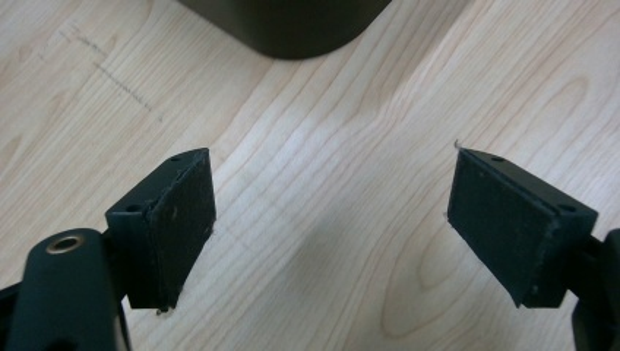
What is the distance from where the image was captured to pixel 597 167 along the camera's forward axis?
0.117 m

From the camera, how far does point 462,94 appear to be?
0.448 feet

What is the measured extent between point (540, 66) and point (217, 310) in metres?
0.170

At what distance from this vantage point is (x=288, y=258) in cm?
13.1

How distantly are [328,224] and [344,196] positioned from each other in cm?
1.3

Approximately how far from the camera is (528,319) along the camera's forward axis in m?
0.107

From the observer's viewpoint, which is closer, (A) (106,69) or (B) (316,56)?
(B) (316,56)

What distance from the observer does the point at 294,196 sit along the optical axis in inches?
5.47

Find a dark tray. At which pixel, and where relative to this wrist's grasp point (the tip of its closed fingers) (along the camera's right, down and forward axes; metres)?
(288, 25), offset (-0.019, -0.068, 0.027)

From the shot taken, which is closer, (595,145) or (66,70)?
(595,145)

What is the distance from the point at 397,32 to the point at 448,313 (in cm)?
12.5

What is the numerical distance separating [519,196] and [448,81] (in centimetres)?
8.2

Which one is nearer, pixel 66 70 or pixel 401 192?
pixel 401 192

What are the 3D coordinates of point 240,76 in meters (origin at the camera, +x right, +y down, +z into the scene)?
(-0.036, -0.052, 0.166)

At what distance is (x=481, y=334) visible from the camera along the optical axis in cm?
10.9

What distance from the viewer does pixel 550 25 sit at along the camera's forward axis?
137 mm

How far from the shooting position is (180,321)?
133 mm

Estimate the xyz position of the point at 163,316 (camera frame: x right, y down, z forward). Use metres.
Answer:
(-0.063, 0.060, 0.135)
